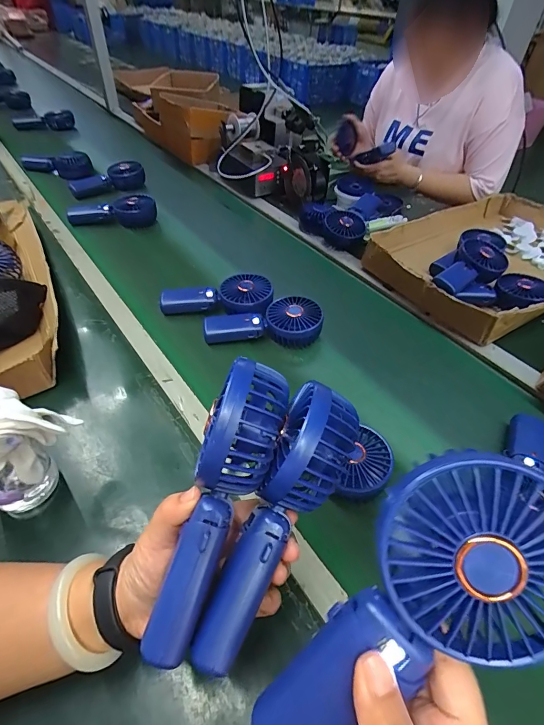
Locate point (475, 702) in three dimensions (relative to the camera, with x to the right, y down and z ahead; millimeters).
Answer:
(91, 152, 171)

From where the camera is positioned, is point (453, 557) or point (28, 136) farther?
point (28, 136)

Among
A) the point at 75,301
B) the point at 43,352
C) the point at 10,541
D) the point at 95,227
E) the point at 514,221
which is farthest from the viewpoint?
the point at 514,221

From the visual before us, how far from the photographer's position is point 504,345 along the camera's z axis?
2.068 ft

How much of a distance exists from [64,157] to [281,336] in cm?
75.9

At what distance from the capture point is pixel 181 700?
0.983ft

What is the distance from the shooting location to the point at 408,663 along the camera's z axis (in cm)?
17.5

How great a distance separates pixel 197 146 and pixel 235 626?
3.582ft

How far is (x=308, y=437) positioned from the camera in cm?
23.2

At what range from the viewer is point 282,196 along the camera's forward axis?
3.061 feet

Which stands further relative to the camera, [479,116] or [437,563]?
[479,116]

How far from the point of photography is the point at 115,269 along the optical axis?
32.82 inches

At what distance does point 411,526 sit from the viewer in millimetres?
170

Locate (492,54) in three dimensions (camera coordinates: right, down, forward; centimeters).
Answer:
(52.2, -73.0, 90.4)

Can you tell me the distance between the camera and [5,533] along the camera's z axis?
379mm

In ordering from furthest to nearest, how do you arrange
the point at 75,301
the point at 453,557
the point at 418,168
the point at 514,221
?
the point at 418,168 → the point at 514,221 → the point at 75,301 → the point at 453,557

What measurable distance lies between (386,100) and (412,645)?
4.455 ft

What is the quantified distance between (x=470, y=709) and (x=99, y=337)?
0.554 m

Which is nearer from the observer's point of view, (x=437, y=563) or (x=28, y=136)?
(x=437, y=563)

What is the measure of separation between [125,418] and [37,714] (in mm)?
266

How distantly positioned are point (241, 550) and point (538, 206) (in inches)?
42.01

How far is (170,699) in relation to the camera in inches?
11.81

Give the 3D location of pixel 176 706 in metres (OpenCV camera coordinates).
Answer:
(-0.074, 0.268, 0.297)
